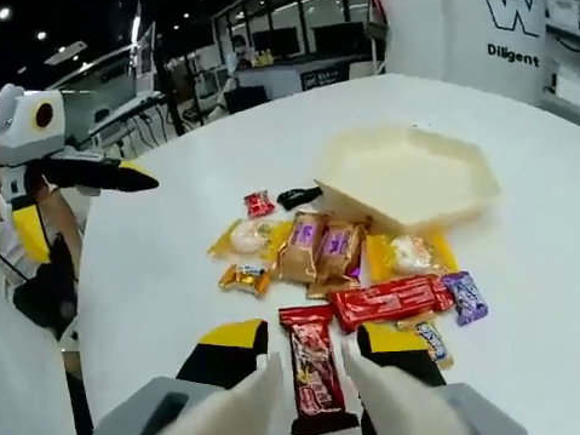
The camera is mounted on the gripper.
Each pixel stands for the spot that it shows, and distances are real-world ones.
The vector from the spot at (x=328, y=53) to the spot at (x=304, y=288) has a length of 308.2 centimetres.
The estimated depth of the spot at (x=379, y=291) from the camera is 16.6 centimetres.
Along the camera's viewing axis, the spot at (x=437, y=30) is 153.8 centimetres out.
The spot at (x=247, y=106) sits 248.3 centimetres from the camera.
